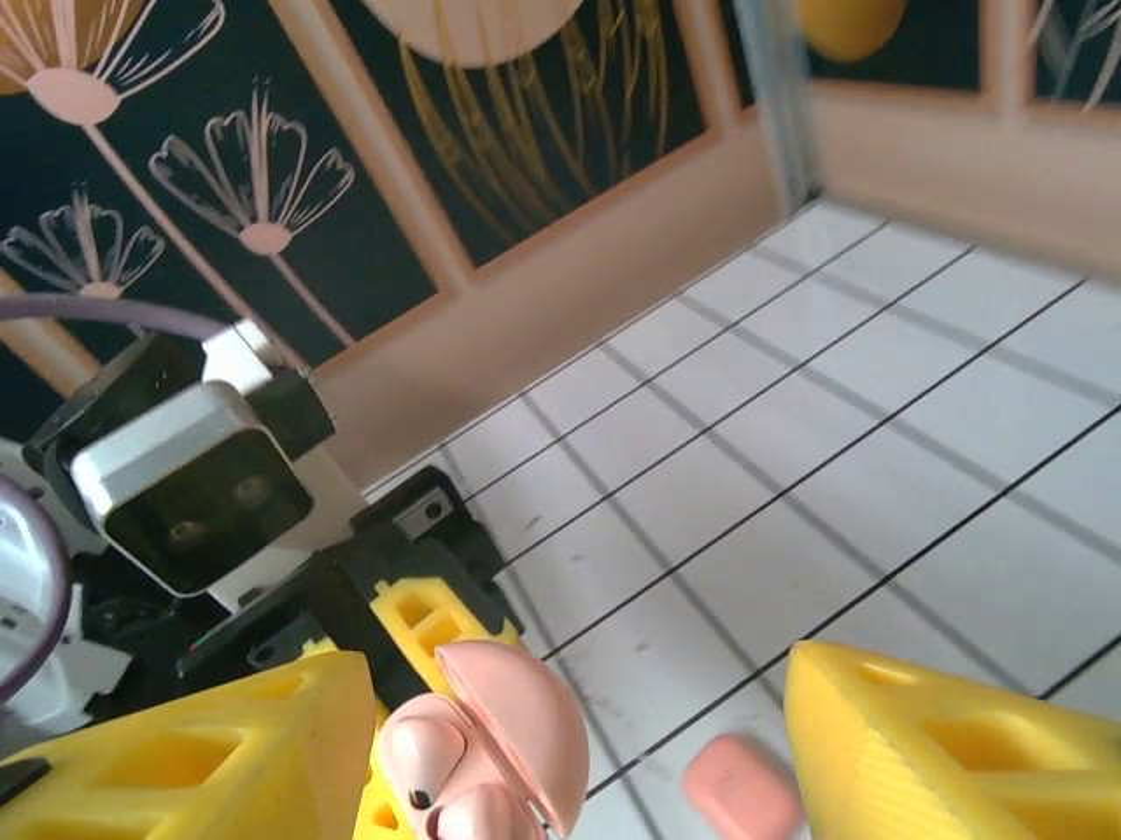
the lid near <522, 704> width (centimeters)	1.7
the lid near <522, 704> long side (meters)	0.037
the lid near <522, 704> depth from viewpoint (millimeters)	134
